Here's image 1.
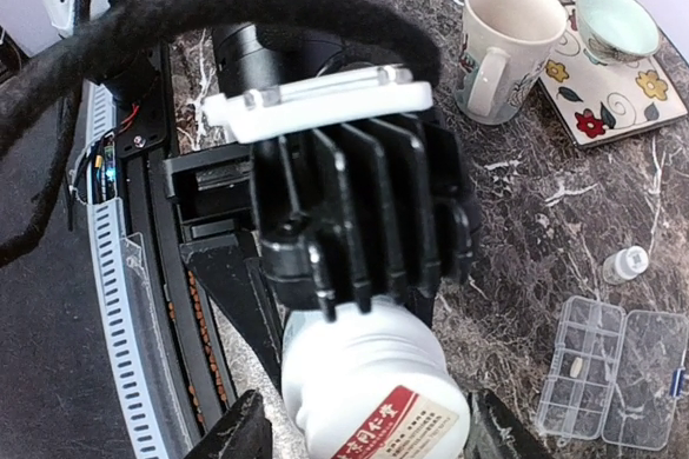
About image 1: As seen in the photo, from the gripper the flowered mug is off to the right.
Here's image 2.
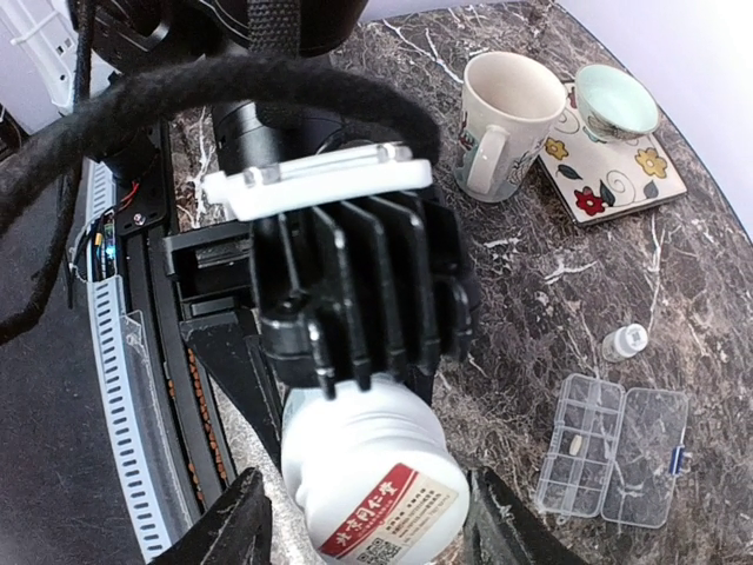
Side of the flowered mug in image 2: right.
